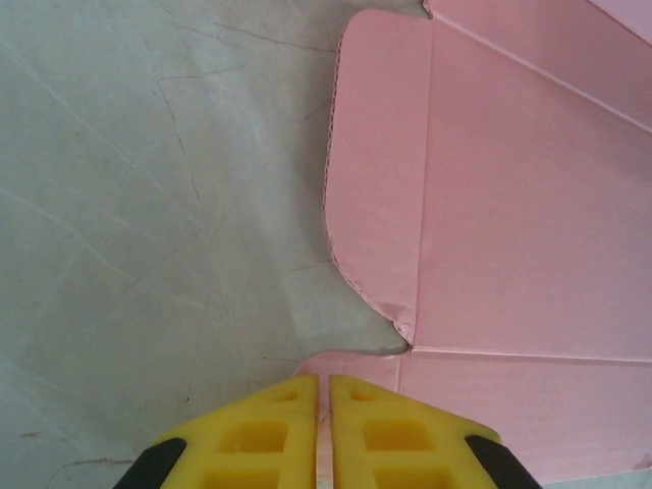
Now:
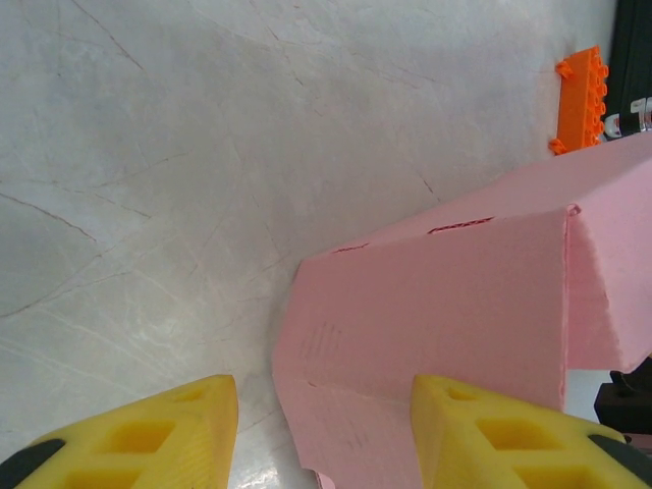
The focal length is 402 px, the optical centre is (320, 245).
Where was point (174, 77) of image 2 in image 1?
out of view
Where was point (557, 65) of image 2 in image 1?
out of view
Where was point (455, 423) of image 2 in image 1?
on the gripper
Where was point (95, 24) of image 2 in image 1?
out of view
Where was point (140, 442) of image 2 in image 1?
on the gripper
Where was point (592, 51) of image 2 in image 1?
out of view
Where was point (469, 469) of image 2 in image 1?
on the gripper
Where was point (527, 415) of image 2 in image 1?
on the gripper
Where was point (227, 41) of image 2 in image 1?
out of view
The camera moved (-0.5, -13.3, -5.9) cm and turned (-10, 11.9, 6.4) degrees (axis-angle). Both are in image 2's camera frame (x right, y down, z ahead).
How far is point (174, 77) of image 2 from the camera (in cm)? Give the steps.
In image 1: out of view, so can't triangulate
Depth by eye: about 13.0 cm
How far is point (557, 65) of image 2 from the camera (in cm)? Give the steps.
In image 1: out of view, so can't triangulate
Depth by eye: about 31.3 cm
